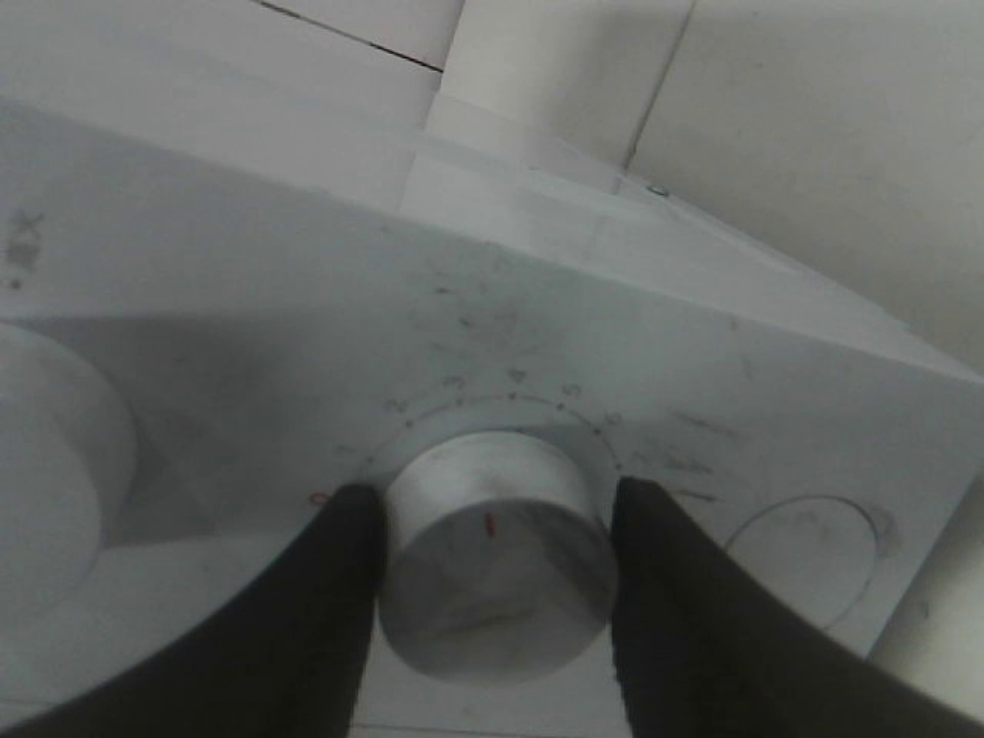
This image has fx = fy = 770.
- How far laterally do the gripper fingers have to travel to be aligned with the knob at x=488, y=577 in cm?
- 0.1 cm to the left
